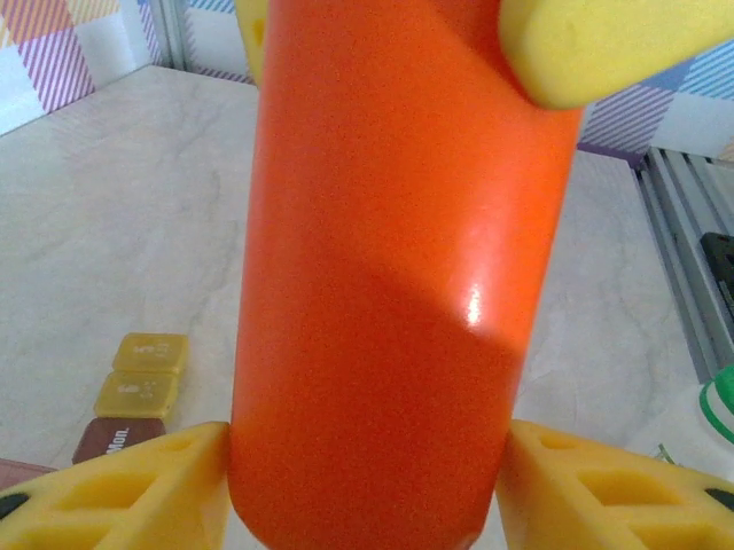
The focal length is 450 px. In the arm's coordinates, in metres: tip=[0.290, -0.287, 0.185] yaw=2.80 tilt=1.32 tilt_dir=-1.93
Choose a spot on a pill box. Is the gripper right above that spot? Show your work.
Pill box: at (138, 390)
Going straight down, the gripper lands at: (364, 446)
Offset right in the picture: about -0.120 m
Offset up in the picture: about 0.105 m
Picture right, in the arm's axes = (cos(yaw), sin(yaw)) = (cos(2.80), sin(2.80)) = (-0.942, 0.335)
Picture up, in the arm's axes = (-sin(yaw), cos(yaw)) = (-0.335, -0.942)
Move = offset right * picture right + offset up * picture up = -0.120 * (-0.942, 0.335) + 0.105 * (-0.335, -0.942) = (0.078, -0.139) m
New position = tip + move = (0.290, -0.287) + (0.078, -0.139) = (0.368, -0.426) m
Distance to move = sqrt(0.078^2 + (-0.139)^2) = 0.159 m
Lined up (within 0.02 m)? 0.159 >= 0.02, so no
